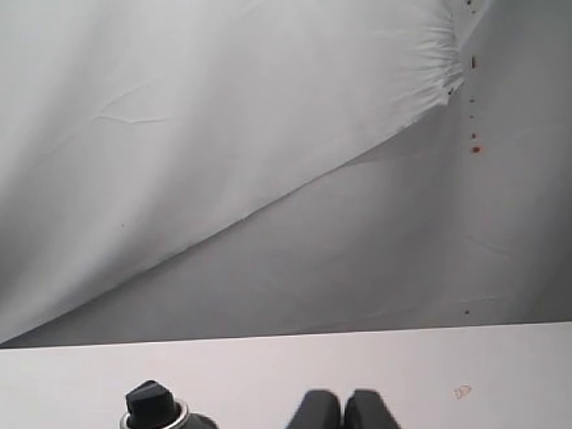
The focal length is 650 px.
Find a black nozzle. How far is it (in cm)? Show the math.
Location: (151, 404)
Opposite edges: (126, 405), (176, 405)
Apparent span = 176 - 126 = 50 px
True span ≈ 2.2 cm
Depth = focal length × true span / apparent span = 650 × 2.2 / 50 = 28.6 cm
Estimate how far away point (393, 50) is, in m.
0.86
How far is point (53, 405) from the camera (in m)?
0.63
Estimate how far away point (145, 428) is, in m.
0.30
